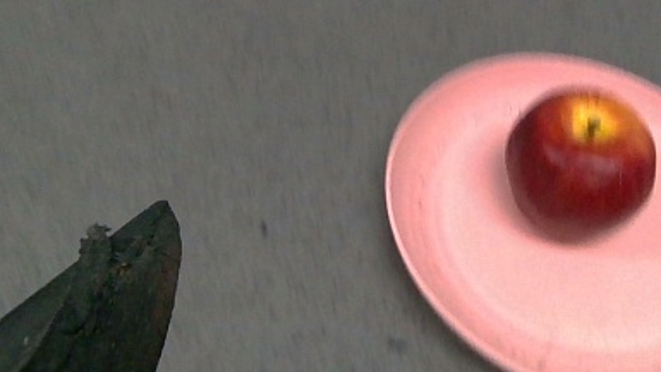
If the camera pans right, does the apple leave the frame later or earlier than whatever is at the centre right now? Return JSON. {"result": "later"}
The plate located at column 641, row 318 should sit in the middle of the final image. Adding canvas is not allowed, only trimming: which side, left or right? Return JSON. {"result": "left"}
